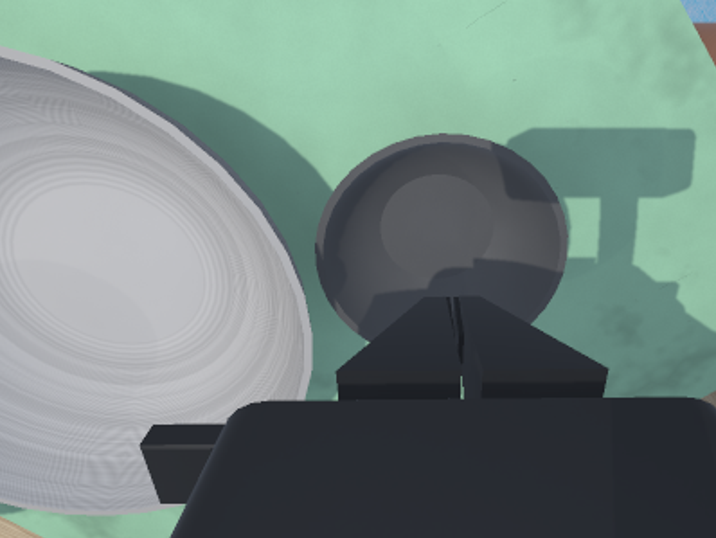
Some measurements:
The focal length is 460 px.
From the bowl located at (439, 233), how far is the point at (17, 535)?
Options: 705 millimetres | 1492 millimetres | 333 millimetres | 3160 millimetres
333 millimetres
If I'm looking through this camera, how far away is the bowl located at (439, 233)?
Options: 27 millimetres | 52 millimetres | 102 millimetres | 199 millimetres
199 millimetres
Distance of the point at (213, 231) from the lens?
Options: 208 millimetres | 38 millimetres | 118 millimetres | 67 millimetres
208 millimetres
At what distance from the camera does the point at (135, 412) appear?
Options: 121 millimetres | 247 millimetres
247 millimetres
